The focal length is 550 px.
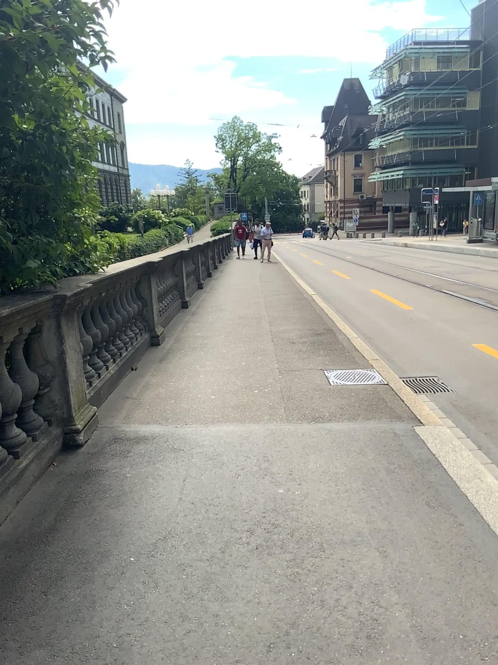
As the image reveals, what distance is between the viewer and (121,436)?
3.91m

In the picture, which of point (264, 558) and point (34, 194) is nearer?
point (264, 558)

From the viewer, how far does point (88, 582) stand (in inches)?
90.7

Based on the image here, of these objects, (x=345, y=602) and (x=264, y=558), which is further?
(x=264, y=558)

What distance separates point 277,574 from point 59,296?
6.96 feet

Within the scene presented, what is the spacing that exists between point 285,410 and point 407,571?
214cm

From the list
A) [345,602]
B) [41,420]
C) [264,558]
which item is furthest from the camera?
[41,420]

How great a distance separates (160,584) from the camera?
2.28 m

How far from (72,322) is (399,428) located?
94.5 inches

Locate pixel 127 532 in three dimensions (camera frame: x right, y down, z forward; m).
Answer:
(-0.59, 1.01, 2.68)

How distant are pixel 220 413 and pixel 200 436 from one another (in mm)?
484

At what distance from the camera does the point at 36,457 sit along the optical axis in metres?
3.26

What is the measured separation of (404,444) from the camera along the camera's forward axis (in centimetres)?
371

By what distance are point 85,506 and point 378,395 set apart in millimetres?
2761

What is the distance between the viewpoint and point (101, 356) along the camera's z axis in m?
4.73

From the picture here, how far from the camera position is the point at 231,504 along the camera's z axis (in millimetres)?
2945

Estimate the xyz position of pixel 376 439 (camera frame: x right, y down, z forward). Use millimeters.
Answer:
(882, 782, 3795)

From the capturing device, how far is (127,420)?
420 centimetres

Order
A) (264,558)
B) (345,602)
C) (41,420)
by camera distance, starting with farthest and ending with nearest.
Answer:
(41,420) → (264,558) → (345,602)

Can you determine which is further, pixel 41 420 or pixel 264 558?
pixel 41 420

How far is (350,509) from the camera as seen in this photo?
2881 millimetres

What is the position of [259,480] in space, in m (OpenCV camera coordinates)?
(0.07, 0.91, 3.22)

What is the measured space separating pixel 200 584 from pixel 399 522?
3.51 ft
